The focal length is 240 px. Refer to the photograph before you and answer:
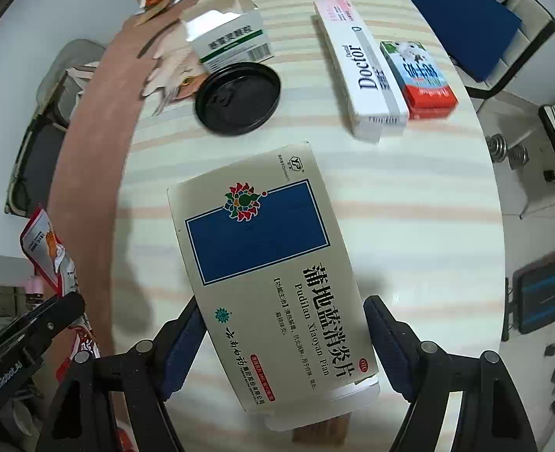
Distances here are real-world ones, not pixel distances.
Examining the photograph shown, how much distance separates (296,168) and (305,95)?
0.153m

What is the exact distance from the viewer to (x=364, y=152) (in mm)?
193

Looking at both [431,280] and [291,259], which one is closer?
[291,259]

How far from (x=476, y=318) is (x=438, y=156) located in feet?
0.488

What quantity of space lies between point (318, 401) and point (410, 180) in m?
0.177

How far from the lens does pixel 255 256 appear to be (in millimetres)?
98

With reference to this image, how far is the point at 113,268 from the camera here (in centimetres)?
23.6

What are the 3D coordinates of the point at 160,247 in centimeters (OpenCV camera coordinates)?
(-11.8, 2.1, 22.1)

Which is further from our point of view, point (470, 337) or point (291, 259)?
point (470, 337)

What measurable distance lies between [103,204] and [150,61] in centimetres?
25.0

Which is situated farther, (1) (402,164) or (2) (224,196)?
(1) (402,164)

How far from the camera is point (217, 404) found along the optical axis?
0.560ft

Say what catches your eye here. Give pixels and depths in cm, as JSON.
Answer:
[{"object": "medicine box", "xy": [272, 273], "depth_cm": 9.8}]

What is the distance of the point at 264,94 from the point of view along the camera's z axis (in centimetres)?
23.0

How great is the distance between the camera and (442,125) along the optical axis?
18.3 cm

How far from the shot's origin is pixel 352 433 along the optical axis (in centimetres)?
14.6

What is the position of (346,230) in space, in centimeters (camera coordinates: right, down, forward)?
(5.4, 0.3, 18.4)

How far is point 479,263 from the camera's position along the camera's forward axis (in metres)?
0.152
